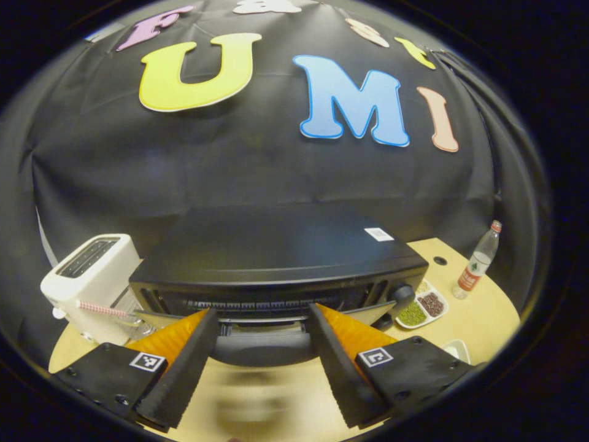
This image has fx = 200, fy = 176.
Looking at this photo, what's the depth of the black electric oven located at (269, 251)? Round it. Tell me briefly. Estimated at 22 centimetres.
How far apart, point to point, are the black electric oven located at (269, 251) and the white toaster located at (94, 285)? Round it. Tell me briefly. Estimated: 28 centimetres.
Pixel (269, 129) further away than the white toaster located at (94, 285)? yes
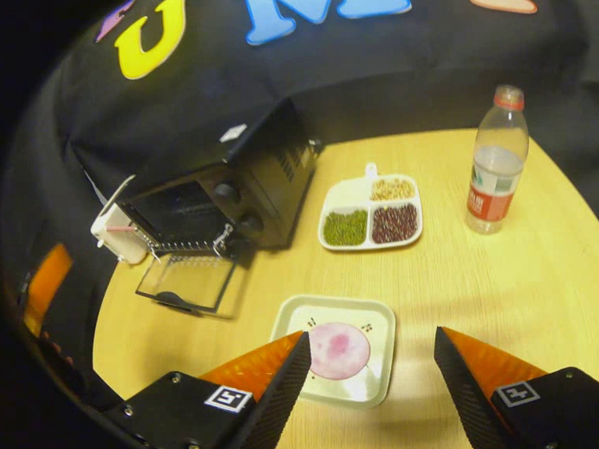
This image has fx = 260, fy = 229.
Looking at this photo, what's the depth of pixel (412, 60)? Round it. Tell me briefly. Estimated at 35 centimetres.
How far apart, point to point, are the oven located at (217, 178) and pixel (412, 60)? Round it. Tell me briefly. Estimated: 43 centimetres.
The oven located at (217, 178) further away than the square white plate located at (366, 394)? yes
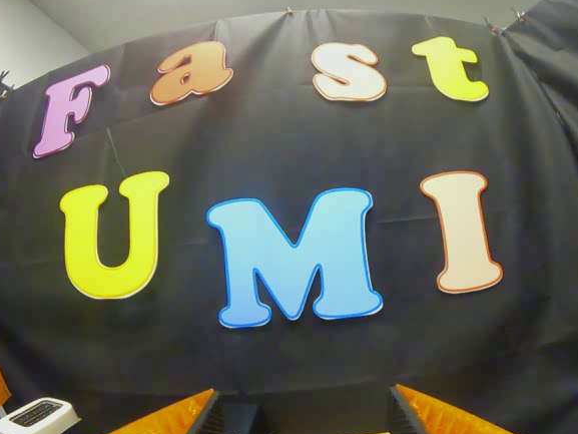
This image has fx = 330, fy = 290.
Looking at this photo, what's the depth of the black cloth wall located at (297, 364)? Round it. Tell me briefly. Estimated at 62 centimetres.
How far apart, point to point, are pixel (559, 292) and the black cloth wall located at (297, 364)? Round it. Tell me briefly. Estimated: 68 centimetres.
